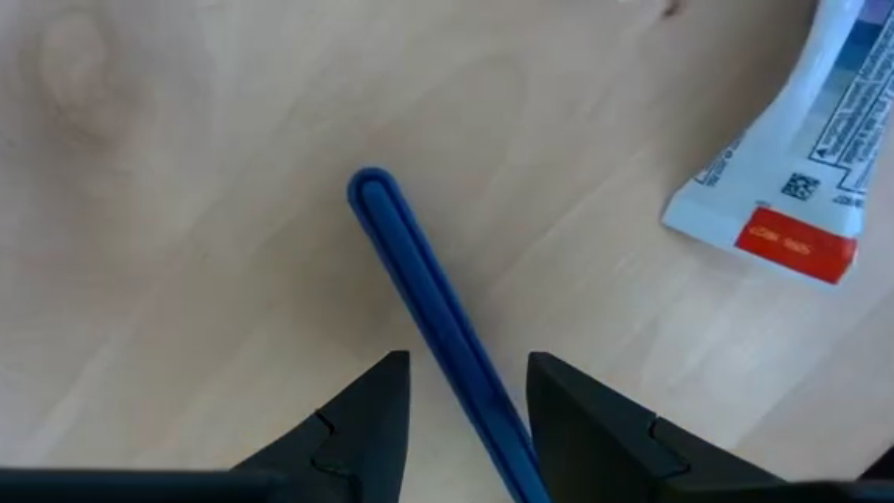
[request] Work out how far left or right the tube at (770, 204) is from the claw.
[A] 64 mm to the left [B] 64 mm to the right
[reply] B
[request] Looking at this wrist-camera photo, should the end effector go up or down to be pointed right at the tube at (770, 204)?
[A] up [B] down
[reply] A
[request] Forward gap along the gripper's axis between gripper tips and the tube at (770, 204)?
[reply] 10 mm
